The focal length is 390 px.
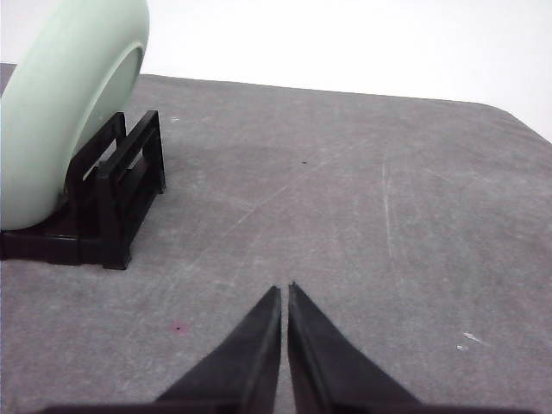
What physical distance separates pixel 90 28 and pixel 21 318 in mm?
179

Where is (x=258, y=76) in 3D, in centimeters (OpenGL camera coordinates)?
(-4.4, 22.6, -68.2)

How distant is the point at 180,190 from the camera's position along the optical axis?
384 millimetres

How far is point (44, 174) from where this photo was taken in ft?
0.730

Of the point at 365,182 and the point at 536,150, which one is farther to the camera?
the point at 536,150

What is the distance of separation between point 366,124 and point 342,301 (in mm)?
364

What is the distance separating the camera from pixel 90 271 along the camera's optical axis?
0.283 metres

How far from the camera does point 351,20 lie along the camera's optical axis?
0.630m

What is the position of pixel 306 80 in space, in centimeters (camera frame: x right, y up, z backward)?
(4.0, 21.9, -68.3)

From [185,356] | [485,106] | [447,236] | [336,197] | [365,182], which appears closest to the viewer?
[185,356]

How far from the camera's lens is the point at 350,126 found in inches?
22.35

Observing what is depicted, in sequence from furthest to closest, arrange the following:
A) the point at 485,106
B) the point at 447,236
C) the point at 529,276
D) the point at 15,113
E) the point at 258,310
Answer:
1. the point at 485,106
2. the point at 447,236
3. the point at 529,276
4. the point at 15,113
5. the point at 258,310

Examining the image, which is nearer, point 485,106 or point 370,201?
point 370,201

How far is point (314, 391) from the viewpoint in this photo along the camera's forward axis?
0.239ft

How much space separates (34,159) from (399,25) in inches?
23.33

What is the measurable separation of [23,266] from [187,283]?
117 mm

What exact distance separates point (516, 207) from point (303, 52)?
0.415 m

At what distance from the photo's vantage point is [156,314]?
0.256 meters

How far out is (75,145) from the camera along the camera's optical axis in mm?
234

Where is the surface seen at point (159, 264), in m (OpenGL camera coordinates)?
(-0.093, -0.044, -0.294)

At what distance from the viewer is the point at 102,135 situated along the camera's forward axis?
292 mm

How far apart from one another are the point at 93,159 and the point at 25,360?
0.130m

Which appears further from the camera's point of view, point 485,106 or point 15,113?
point 485,106
